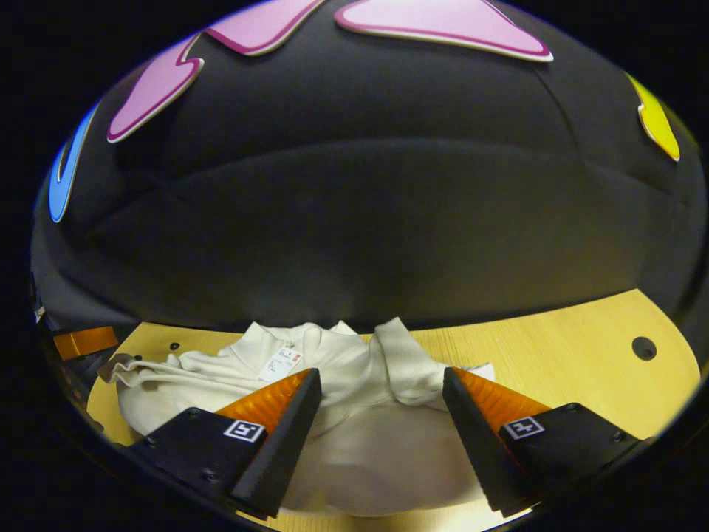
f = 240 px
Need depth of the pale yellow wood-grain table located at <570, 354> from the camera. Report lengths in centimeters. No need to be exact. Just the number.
18
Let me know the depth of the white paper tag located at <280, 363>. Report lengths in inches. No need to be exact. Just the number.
10
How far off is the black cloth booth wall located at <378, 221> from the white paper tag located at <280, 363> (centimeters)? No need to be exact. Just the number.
22
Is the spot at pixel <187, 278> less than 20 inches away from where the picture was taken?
Yes
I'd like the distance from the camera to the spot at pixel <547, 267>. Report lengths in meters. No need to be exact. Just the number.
0.20
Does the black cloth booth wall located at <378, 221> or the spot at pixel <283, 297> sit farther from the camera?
spot at pixel <283, 297>
